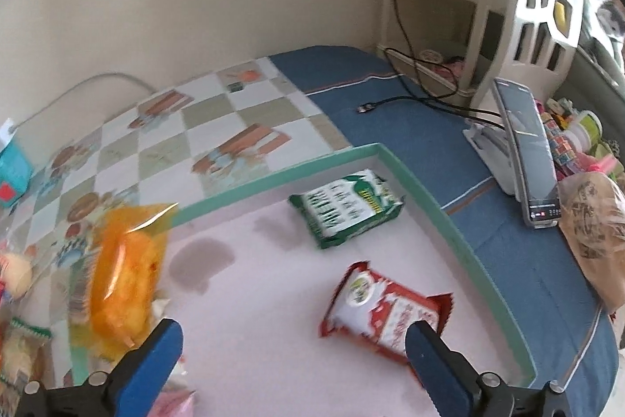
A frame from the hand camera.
Question: If a hand at the photo's centre retreats from the stand at (493,157), does it go left or right?
Answer: left

Question: After turning this image 90 degrees to the right, is the green-rimmed pink tray at (482,275) in the top or bottom half?
Answer: bottom

Question: Which side of the image has the orange packet at (128,271) in it, left or right?
Answer: left

Question: In a horizontally flipped print of this photo, which half, left or right, should you tell a friend to check for the part of the stand at (493,157)?
Answer: left

Question: To slide the red-and-white packet at (384,313) away from the orange packet at (128,271), which way should I push it, left or right, from the camera's view?
Answer: right

Question: Is the green-rimmed pink tray at (482,275) closer to the right or left edge of the photo?
Answer: right

